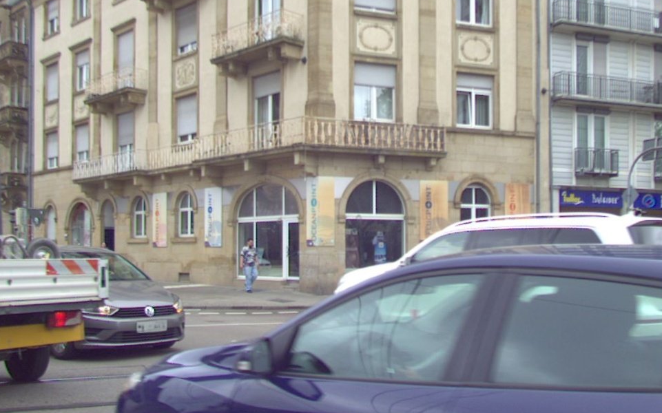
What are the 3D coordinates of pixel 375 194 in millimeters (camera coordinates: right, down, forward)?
(1490, -383, 23200)

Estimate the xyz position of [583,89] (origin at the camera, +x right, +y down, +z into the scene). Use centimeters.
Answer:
(953, -427, 2607)

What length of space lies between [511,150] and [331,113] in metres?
7.04

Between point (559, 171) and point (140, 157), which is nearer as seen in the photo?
point (559, 171)

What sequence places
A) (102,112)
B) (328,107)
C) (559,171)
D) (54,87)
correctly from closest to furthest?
(328,107)
(559,171)
(102,112)
(54,87)

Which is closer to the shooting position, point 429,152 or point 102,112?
point 429,152

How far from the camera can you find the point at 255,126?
2508 cm

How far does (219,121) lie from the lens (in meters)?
26.1

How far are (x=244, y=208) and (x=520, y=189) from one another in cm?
1015

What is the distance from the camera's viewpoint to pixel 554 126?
85.4 feet

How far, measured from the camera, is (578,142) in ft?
87.7

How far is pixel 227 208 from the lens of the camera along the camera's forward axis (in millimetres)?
25599

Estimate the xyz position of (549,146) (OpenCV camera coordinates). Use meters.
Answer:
(8.15, -2.14, 25.66)

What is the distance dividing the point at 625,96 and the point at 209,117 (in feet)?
53.8

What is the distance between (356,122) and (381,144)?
1134 mm

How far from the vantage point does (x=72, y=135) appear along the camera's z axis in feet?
115

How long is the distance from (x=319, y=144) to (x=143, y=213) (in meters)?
11.0

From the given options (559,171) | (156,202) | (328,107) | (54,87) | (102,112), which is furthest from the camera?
(54,87)

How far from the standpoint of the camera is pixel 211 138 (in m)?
26.6

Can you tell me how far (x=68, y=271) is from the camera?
6644mm

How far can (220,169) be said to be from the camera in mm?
25890

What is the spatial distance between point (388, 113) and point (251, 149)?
5087mm

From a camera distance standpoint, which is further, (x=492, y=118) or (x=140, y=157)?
(x=140, y=157)
